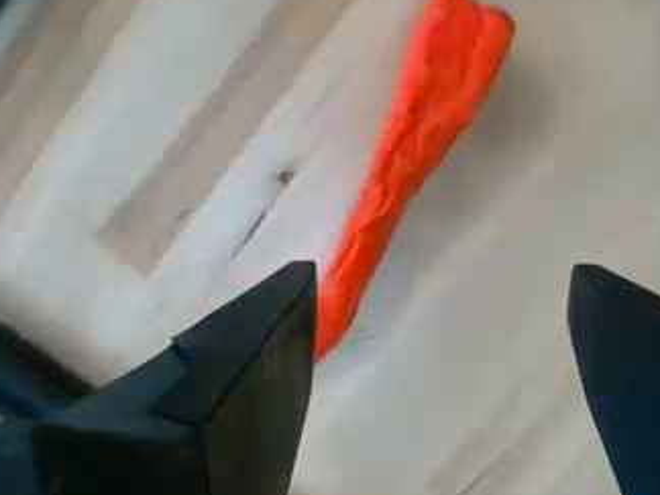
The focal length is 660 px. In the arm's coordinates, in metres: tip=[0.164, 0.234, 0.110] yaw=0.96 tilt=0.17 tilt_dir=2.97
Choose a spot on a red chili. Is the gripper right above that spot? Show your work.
Red chili: pixel (412, 157)
Where the gripper would land: (452, 167)
Offset right in the image ≈ -0.013 m
Offset up in the image ≈ 0.007 m
Image right, in the arm's axes = (cos(yaw), sin(yaw)) = (cos(0.96), sin(0.96)) = (0.574, 0.819)
Image up, in the arm's axes = (-sin(yaw), cos(yaw)) = (-0.819, 0.574)
Move = offset right × image right + offset up × image up = -0.013 × (0.574, 0.819) + 0.007 × (-0.819, 0.574) = (-0.013, -0.007) m
New position = tip + move = (0.164, 0.234) + (-0.013, -0.007) = (0.151, 0.227) m
Length of the move = √((-0.013)² + (-0.007)²) = 0.015 m
Lined up (within 0.02 m)? 0.015 < 0.02, so yes
